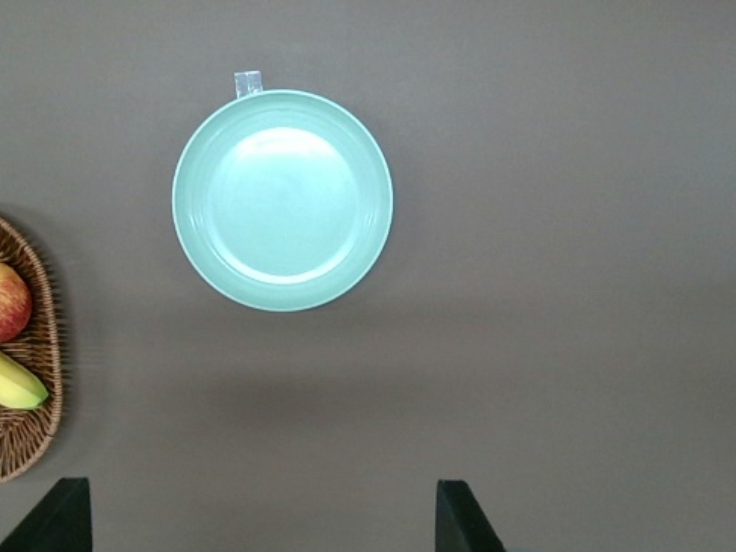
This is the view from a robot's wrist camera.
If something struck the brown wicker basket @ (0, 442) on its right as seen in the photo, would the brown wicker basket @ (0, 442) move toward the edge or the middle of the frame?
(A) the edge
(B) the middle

A

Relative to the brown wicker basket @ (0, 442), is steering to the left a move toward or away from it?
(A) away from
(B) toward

B

